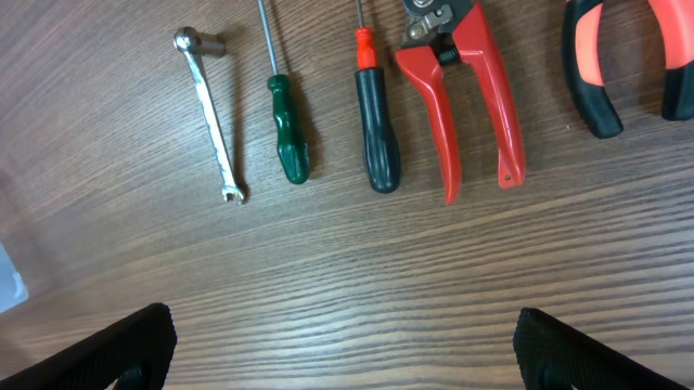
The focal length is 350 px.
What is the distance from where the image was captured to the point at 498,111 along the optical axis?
0.604 ft

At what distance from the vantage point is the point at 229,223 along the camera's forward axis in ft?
0.95

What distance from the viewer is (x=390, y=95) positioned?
219 millimetres

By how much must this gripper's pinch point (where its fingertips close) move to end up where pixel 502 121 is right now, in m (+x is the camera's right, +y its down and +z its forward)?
(0.084, -0.073, 0.090)

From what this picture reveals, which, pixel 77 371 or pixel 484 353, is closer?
pixel 77 371

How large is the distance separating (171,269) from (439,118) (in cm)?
27.5

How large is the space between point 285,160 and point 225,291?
14.8 centimetres

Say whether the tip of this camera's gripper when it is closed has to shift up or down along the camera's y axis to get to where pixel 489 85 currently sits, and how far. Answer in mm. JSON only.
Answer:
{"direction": "up", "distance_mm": 92}

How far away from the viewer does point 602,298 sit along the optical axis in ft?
0.67

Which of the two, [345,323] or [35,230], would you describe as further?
[35,230]

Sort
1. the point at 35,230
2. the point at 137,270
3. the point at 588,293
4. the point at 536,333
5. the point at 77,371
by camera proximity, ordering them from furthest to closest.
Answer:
1. the point at 35,230
2. the point at 137,270
3. the point at 588,293
4. the point at 536,333
5. the point at 77,371

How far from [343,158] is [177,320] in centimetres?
24.2

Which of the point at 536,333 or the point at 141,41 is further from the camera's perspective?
the point at 141,41

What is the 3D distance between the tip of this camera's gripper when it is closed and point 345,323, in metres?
0.19

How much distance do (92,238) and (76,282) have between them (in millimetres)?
71

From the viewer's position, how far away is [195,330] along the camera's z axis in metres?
0.34

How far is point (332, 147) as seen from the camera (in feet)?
0.79

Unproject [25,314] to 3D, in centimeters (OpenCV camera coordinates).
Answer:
(-40.3, 15.3, 44.1)

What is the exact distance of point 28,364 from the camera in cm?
47.0

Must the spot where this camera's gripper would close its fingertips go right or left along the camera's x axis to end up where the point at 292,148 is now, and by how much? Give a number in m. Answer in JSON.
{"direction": "left", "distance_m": 0.034}

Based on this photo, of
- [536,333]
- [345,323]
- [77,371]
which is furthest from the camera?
[345,323]

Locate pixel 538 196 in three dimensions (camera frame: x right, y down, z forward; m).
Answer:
(0.113, 0.002, 0.204)

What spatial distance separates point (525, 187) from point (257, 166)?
0.18m

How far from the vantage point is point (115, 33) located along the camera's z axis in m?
0.28

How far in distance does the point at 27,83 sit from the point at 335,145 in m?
0.32

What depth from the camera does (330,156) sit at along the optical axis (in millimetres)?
243

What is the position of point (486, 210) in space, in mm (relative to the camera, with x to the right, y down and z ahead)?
(88, 10, 216)
